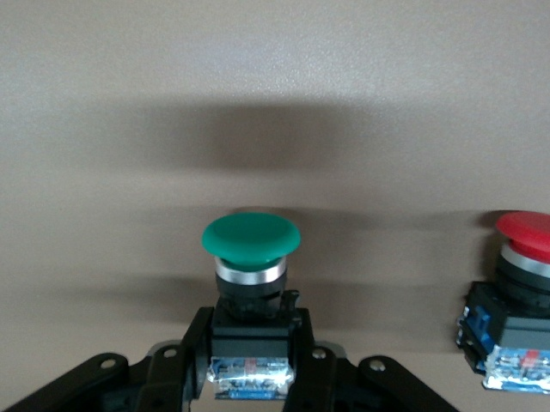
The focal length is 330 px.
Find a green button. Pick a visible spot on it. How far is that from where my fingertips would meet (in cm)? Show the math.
Where the fingertips would meet: at (255, 328), depth ≈ 16.4 cm
Green button: at (249, 240), depth ≈ 12.7 cm
Forward = object depth - fingertip depth = 12.7 - 16.4 = -3.7 cm
Right of the fingertips ≈ 0.0 cm
Down from the fingertips ≈ -4.7 cm
Straight-line distance = √(forward² + right² + down²) = √((-3.7)² + 0.0² + (-4.7)²) = 6.0 cm
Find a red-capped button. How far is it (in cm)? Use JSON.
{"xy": [526, 227], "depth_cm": 13.6}
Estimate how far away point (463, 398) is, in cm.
18.6
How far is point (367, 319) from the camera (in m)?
0.18
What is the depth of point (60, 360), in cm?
19.4
